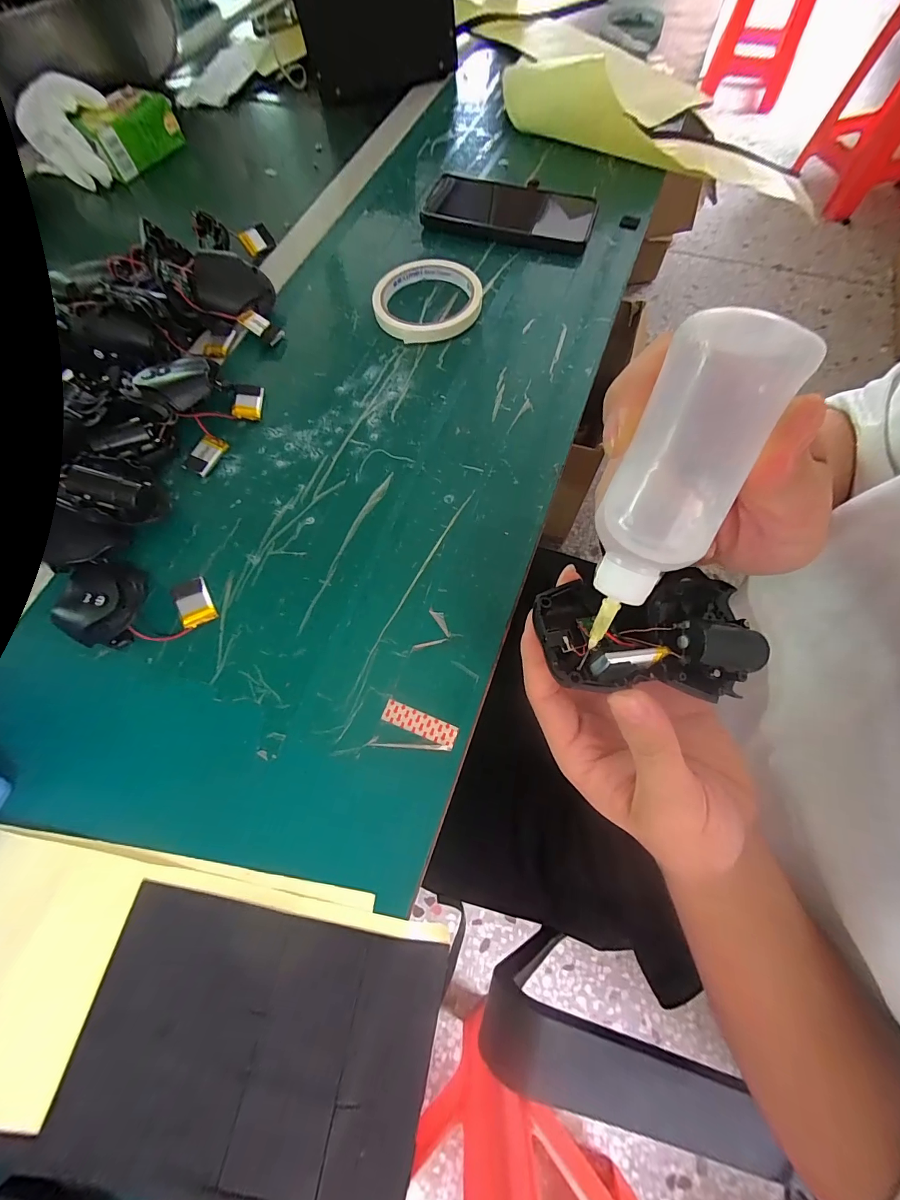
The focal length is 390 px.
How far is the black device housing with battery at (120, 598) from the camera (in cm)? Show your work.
Edge pixels: (53, 604), (217, 612)
True span ~ 10.3 cm
Apparent span = sqrt((217 - 53)**2 + (612 - 604)**2) = 164 px
Depth = focal length * true span / apparent span = 390 * 10.3 / 164 = 24.5 cm
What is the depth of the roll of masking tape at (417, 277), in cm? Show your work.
Edge pixels: (371, 299), (483, 299)
True span ~ 9.9 cm
Apparent span = 483 - 371 = 112 px
Depth = focal length * true span / apparent span = 390 * 9.9 / 112 = 34.5 cm
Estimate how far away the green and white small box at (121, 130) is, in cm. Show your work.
Edge pixels: (95, 152), (171, 103)
True span ~ 11.1 cm
Apparent span = sqrt((171 - 95)**2 + (152 - 103)**2) = 90 px
Depth = focal length * true span / apparent span = 390 * 11.1 / 90 = 48.1 cm
